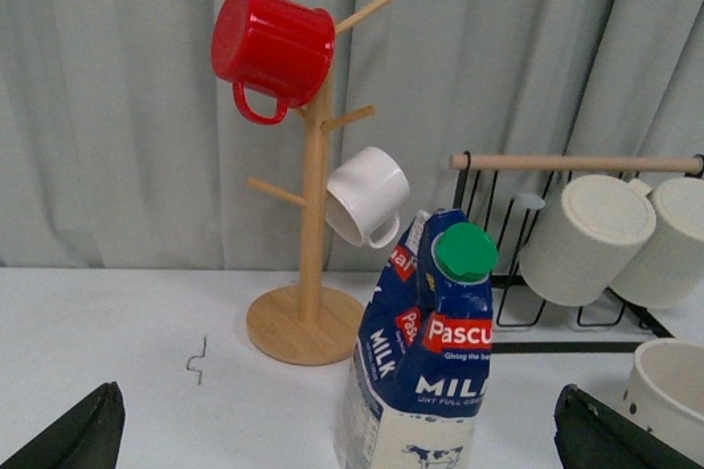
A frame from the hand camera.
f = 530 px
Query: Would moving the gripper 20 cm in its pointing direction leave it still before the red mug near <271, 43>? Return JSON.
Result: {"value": true}
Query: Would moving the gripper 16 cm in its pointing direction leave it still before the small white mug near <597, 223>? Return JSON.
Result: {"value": true}
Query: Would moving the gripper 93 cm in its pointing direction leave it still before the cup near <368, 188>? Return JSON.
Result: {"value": false}
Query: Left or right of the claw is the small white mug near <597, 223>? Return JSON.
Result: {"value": "right"}
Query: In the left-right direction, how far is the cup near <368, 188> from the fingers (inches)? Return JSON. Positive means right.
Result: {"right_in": 2.7}
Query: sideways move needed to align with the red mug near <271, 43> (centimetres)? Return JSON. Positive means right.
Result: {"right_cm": -1.6}
